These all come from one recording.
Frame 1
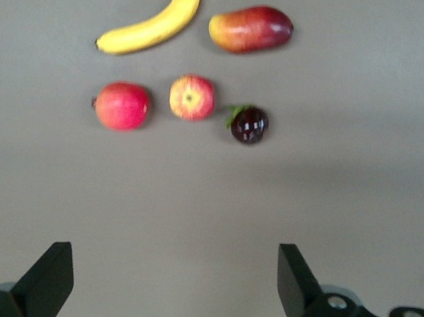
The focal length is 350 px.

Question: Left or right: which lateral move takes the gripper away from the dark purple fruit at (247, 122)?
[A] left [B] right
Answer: [A]

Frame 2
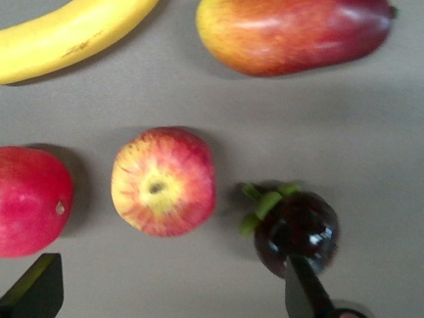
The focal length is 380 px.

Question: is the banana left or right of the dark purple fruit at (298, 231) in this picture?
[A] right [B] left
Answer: [B]

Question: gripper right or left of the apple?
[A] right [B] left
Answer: [A]

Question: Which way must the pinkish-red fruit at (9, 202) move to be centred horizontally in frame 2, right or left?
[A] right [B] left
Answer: [A]

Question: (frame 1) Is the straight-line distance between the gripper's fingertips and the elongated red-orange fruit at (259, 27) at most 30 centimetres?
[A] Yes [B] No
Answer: [B]

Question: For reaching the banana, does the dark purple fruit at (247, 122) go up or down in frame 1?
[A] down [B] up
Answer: [B]

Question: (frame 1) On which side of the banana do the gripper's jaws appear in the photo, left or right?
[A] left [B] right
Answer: [B]

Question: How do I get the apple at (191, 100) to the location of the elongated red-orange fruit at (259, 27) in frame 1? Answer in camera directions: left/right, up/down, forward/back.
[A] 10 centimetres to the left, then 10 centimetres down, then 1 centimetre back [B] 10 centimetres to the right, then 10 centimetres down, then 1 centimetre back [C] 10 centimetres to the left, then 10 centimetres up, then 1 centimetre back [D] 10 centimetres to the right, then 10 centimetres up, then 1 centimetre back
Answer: [D]

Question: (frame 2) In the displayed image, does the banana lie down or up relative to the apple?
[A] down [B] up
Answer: [B]

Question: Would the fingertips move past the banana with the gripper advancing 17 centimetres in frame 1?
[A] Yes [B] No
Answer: [B]

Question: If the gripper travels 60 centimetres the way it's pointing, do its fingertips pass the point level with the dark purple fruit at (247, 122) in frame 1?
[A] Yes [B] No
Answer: [A]

